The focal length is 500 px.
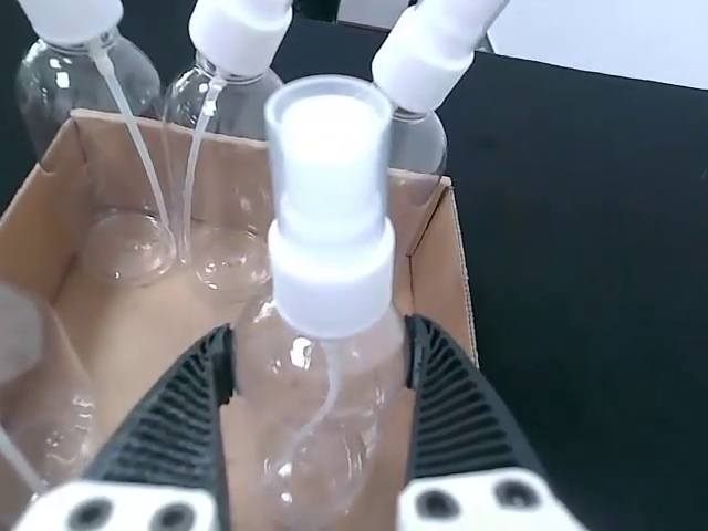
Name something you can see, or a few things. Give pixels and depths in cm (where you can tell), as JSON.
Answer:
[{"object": "box", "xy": [448, 246], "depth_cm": 19.6}, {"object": "capped bottle", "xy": [330, 178]}]

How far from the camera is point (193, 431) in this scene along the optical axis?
0.094 meters

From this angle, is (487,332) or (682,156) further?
(682,156)

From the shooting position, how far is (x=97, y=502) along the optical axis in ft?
0.248

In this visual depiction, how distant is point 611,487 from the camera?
0.192 metres

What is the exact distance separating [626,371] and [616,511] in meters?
0.061

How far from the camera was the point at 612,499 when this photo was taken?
0.190m

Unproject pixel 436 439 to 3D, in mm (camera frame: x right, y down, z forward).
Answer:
(16, 33, 91)

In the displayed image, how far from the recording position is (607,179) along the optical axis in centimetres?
29.1

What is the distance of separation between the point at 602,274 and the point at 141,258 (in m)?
0.215

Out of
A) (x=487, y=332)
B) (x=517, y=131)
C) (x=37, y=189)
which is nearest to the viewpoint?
(x=37, y=189)

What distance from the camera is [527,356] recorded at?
21.8cm

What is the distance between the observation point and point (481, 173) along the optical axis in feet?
0.919

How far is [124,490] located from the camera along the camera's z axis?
7.8 cm

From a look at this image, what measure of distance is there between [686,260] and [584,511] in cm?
15.0

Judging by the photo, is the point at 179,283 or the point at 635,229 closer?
the point at 179,283

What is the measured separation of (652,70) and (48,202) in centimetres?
70.4

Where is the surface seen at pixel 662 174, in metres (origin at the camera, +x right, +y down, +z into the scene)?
(0.188, -0.050, 0.300)
